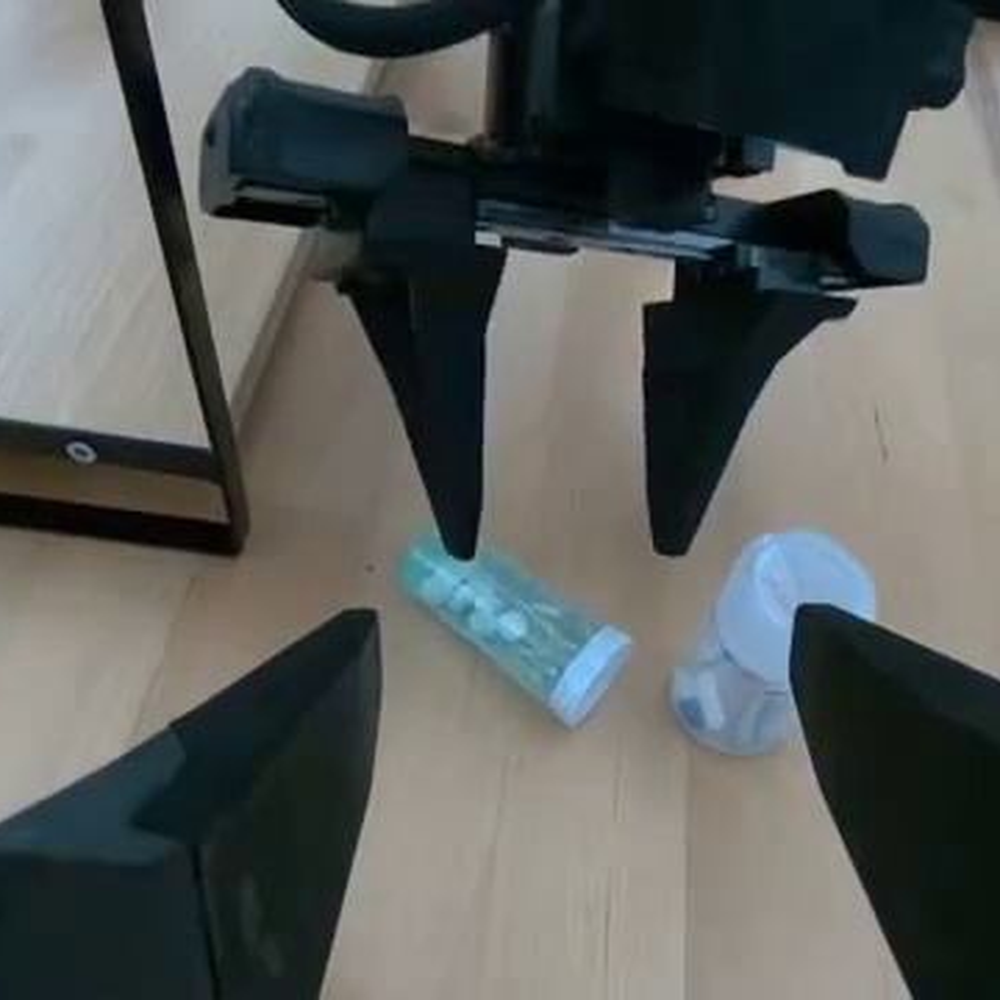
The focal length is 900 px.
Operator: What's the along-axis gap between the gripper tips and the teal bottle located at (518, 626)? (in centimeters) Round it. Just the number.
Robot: 11
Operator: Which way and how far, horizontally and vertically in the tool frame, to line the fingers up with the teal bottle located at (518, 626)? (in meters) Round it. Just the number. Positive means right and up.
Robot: [-0.01, -0.06]
